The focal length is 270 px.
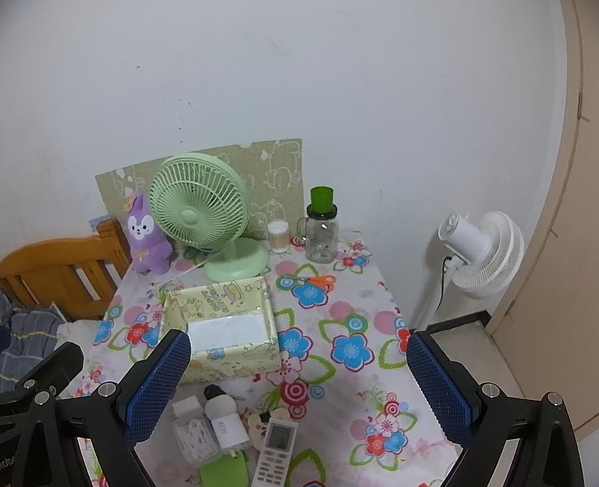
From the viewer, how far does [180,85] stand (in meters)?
0.509

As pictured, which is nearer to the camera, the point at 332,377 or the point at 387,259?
the point at 332,377

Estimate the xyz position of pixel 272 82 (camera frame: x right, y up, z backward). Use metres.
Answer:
(-0.064, 0.380, -0.545)

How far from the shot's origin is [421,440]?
0.299m

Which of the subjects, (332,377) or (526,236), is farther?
(526,236)

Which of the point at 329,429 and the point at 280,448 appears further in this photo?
the point at 329,429

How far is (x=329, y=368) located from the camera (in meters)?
0.432

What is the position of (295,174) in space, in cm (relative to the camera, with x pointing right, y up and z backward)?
(-1.1, 18.2, -68.8)

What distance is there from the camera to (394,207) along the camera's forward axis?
77.8 centimetres

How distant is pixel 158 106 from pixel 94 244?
471mm

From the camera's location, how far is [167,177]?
0.435m

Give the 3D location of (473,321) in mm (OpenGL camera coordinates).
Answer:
(1034, -447, -1278)

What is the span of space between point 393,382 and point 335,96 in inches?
24.89

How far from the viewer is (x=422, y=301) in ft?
3.468

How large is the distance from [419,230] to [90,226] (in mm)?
1095

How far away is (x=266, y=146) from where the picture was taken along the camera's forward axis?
2.086ft

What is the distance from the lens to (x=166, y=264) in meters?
0.669

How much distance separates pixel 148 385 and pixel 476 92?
0.919m

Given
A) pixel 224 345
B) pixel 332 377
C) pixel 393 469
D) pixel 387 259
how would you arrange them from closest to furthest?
pixel 393 469 < pixel 332 377 < pixel 224 345 < pixel 387 259

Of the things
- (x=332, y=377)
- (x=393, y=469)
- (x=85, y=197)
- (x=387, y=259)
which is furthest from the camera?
(x=387, y=259)

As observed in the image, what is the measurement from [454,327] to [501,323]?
0.288 m

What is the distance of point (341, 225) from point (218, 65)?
1.855ft

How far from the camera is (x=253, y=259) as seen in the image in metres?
0.670
